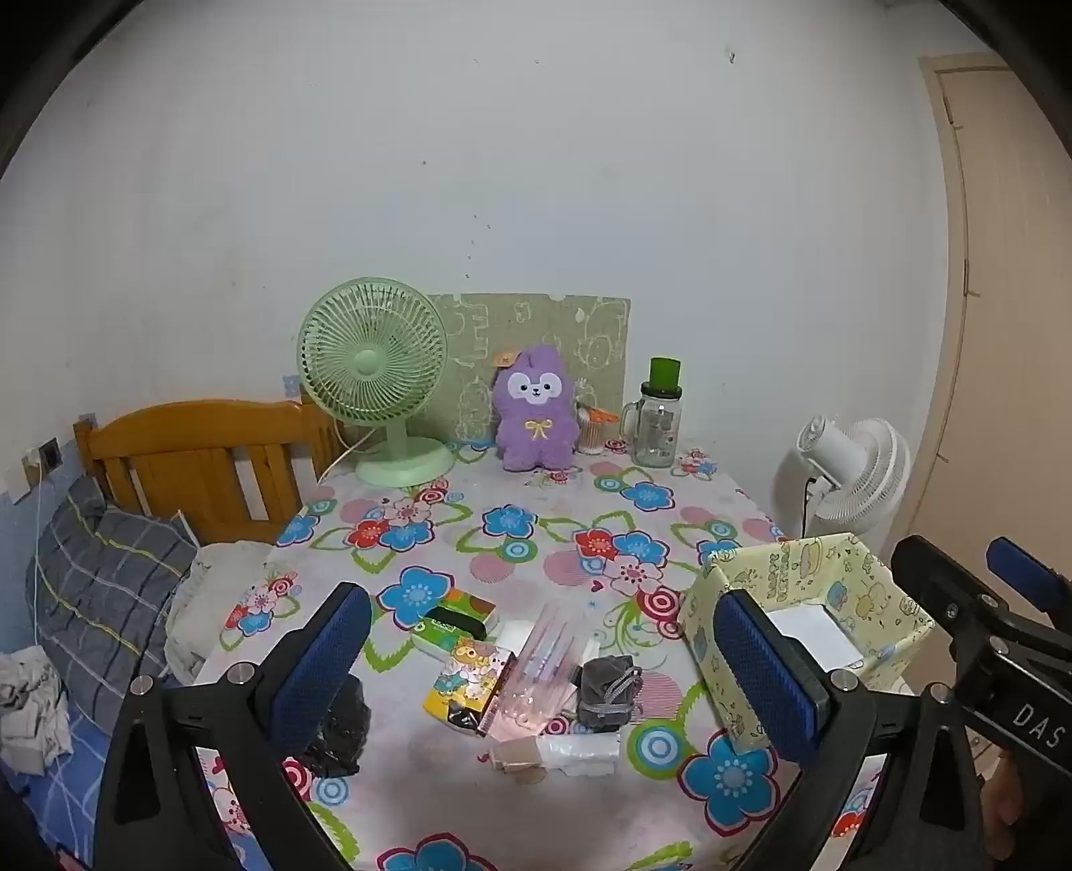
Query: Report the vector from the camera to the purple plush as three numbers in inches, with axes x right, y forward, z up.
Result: (-0.4, 26.9, 5.0)
